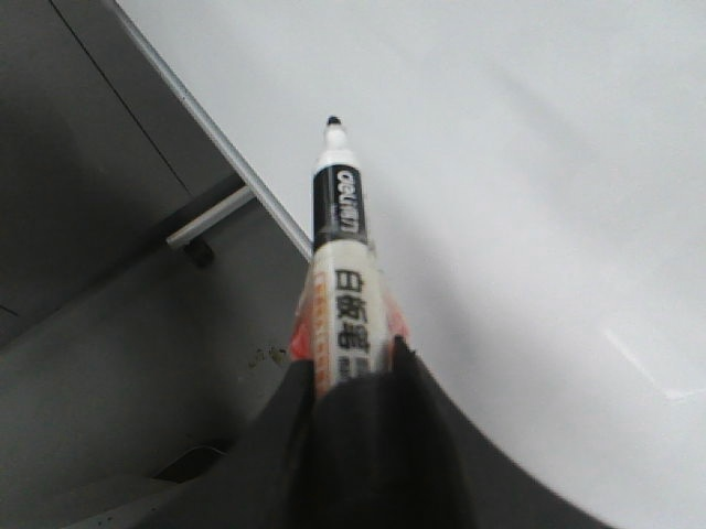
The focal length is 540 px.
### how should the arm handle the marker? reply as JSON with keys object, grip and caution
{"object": "marker", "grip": "hold firmly around the barrel without crushing it", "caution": "keep the exposed nib off surfaces you don't want inked"}

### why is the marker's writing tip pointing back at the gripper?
It isn't; the tip points away from the gripper, toward the top of the photo.

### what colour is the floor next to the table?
Dark grey

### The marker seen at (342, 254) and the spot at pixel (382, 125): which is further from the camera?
spot at pixel (382, 125)

